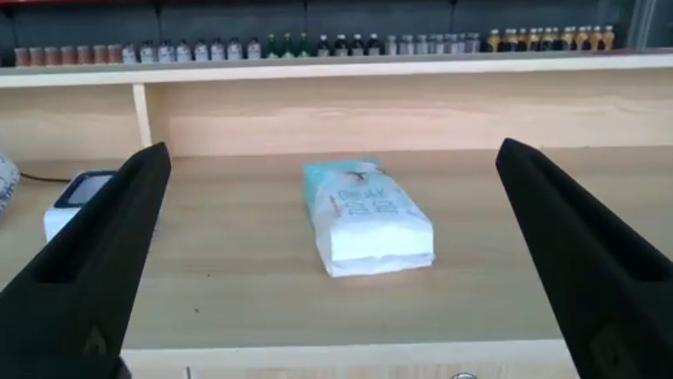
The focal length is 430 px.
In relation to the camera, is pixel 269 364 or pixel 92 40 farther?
pixel 92 40

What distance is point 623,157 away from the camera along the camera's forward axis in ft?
2.594

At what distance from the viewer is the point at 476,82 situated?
0.744 meters

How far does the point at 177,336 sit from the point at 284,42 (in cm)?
201.9

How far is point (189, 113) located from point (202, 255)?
0.318m

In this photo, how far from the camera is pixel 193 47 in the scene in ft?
7.136

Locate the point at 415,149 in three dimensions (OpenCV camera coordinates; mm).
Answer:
(144, -73, 786)

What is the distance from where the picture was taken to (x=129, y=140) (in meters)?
0.745

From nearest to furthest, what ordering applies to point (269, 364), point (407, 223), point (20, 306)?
point (20, 306)
point (269, 364)
point (407, 223)

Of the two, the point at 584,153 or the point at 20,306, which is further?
the point at 584,153

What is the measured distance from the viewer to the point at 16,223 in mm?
559

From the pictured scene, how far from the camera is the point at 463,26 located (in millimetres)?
2271

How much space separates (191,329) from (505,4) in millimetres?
2377

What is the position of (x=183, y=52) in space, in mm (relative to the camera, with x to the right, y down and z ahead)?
(-811, -726, 2163)

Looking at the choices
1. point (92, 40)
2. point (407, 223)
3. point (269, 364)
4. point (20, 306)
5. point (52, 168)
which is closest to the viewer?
point (20, 306)

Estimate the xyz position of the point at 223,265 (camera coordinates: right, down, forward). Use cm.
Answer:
(-13.1, 8.8, 48.5)

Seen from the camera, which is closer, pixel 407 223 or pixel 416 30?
pixel 407 223

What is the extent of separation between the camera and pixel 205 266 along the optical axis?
48.1 cm

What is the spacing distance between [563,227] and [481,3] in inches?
96.14

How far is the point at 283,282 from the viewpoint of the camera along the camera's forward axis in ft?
1.511

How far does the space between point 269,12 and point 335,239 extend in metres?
2.012

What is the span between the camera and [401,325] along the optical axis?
0.404m

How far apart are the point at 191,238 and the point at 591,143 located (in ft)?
2.399
